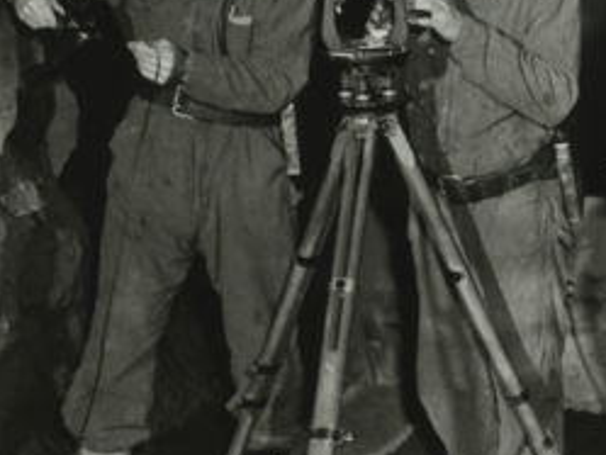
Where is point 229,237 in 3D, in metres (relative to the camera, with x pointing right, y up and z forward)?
(-0.22, -0.03, 5.23)

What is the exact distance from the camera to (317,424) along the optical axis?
452 cm

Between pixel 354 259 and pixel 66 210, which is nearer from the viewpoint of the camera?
pixel 354 259

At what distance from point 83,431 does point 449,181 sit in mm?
1386

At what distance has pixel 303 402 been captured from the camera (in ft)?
19.4

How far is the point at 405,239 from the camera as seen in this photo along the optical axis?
7.17 meters

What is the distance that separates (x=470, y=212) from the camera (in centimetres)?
510

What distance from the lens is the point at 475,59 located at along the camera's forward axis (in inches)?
187

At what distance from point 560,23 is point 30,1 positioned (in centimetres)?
151

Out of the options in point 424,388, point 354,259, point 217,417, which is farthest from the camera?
point 217,417

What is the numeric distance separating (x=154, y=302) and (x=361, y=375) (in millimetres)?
1874

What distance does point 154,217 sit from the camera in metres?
5.23

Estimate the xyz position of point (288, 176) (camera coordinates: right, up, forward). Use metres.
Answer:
(-0.04, 0.16, 5.29)

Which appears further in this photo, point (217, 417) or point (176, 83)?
point (217, 417)

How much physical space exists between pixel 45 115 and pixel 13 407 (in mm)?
976

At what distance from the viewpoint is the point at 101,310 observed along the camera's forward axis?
531 cm

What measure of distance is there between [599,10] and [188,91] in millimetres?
3873

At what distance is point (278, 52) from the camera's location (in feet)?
16.8

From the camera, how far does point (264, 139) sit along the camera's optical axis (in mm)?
5224

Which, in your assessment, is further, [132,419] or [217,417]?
[217,417]

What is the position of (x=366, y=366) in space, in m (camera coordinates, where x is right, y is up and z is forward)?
(0.26, -0.57, 6.99)

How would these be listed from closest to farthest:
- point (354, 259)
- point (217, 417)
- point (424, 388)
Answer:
point (354, 259) < point (424, 388) < point (217, 417)

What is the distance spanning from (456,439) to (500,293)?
545 millimetres
